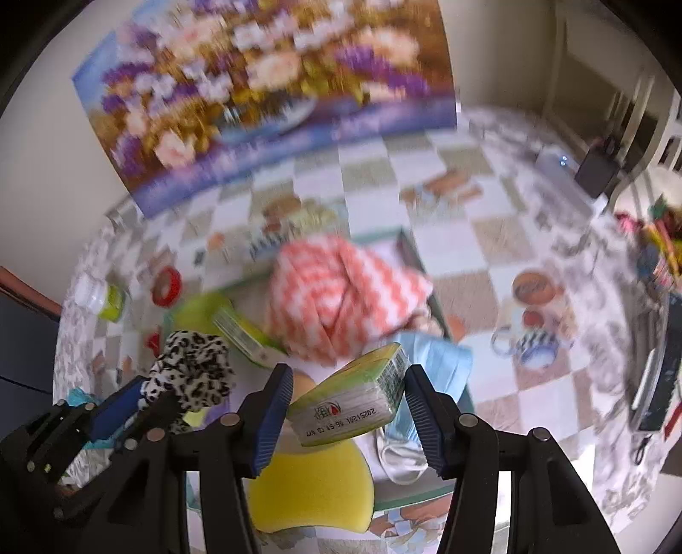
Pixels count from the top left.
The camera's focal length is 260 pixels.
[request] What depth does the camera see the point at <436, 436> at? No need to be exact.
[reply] 7 centimetres
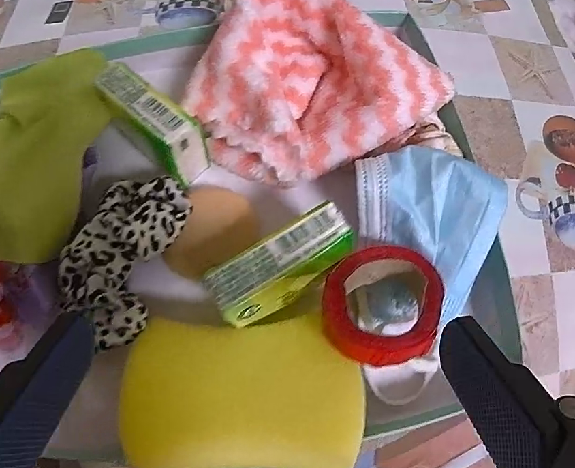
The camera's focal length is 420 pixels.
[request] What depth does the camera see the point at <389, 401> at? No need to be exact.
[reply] 19 centimetres
